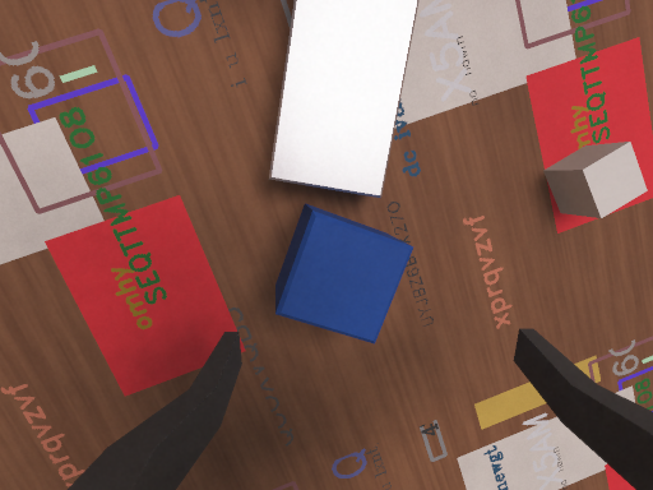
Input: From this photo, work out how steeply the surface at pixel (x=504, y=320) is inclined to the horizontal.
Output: 0 degrees
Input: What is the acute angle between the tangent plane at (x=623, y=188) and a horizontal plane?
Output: 0 degrees
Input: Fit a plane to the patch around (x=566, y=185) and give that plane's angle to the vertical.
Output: 0 degrees
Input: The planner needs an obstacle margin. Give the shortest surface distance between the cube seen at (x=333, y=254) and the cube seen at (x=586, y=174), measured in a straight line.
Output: 7 cm
